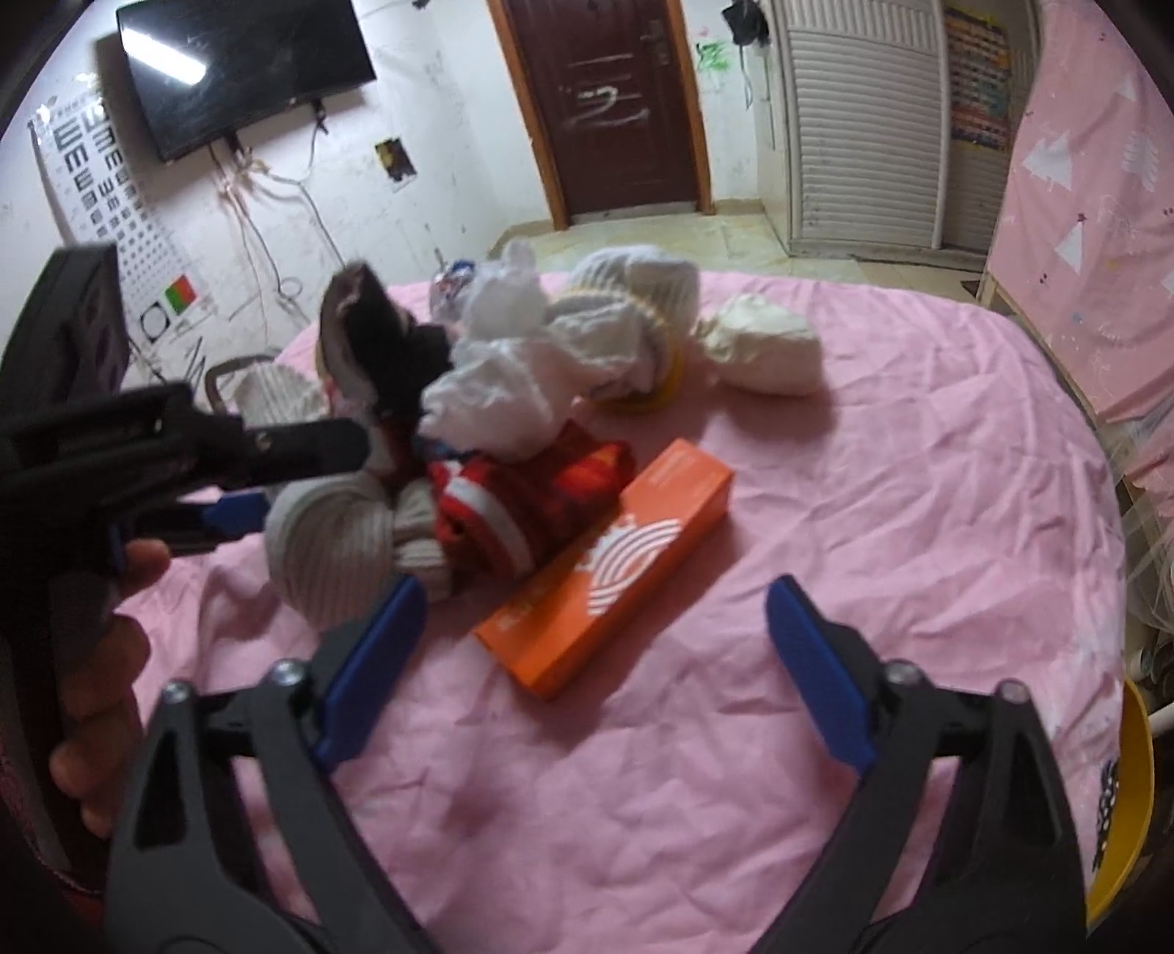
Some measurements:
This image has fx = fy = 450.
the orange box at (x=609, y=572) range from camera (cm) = 12.3
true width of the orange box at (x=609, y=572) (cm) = 2.7
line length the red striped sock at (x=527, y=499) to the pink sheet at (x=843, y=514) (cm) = 10.6
